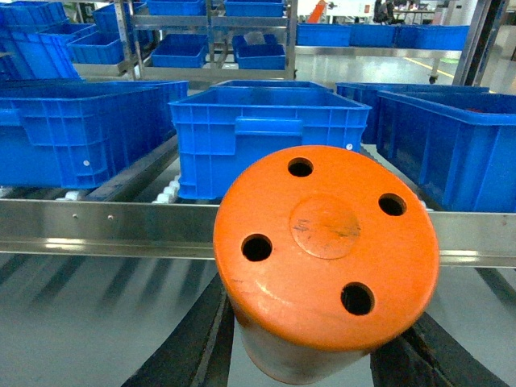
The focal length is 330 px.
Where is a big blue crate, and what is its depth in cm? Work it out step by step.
Position in the image: (230, 126)
Edge pixels: (179, 146), (363, 129)
Apparent size = sqrt((363 - 179)^2 + (146 - 129)^2) = 185 px
Actual size: about 29.6 cm
Depth = focal length * actual size / apparent size = 330 * 29.6 / 185 = 52.8 cm
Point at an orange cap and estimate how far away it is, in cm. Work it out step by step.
Position in the image: (325, 242)
Edge pixels: (224, 198), (429, 301)
Apparent size = sqrt((429 - 224)^2 + (301 - 198)^2) = 229 px
Actual size: about 4.7 cm
Depth = focal length * actual size / apparent size = 330 * 4.7 / 229 = 6.8 cm
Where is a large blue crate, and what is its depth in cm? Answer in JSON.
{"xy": [364, 93], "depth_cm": 92.2}
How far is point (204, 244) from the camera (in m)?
0.528
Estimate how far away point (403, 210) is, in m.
0.068
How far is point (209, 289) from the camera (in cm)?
7.9
